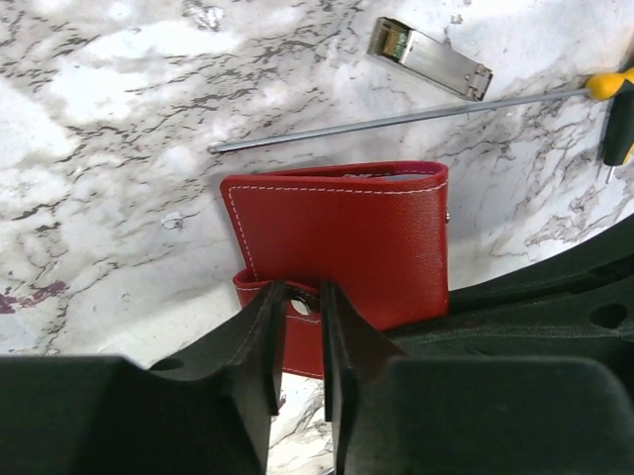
Where along the depth axis is pixel (x=558, y=83), counting from the camera? I need it in millimeters. ~202mm
Where along the depth axis is pixel (x=305, y=362), counting from the camera? I need it in millimeters. ~173mm
Where along the depth axis is the screwdriver at (x=396, y=121), counting from the camera? I need it in millimeters. ~164mm
Where along the depth axis is pixel (x=556, y=184), counting from the camera? I need it in millimeters. ~240mm
Where along the depth axis is pixel (x=247, y=101), counting from the camera? I need it in millimeters. ~135mm
Where along the depth axis is pixel (x=377, y=114), counting from the camera? I need it in millimeters. ~161mm
